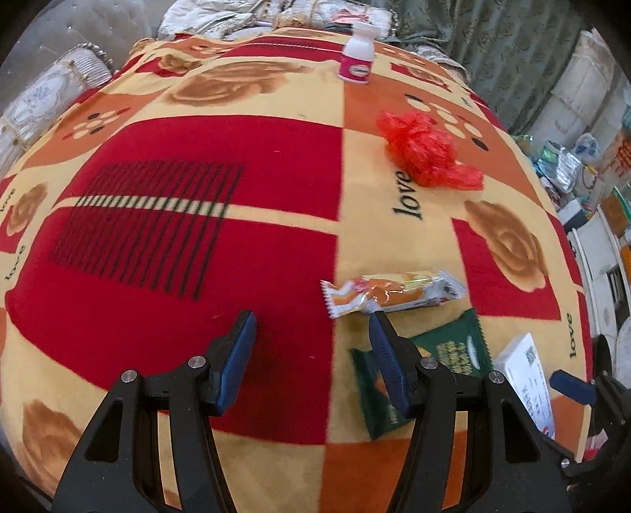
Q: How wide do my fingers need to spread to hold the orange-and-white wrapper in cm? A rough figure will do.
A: Around 2 centimeters across.
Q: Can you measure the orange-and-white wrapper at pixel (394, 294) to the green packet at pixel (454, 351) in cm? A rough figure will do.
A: Best guess: 5 centimeters.
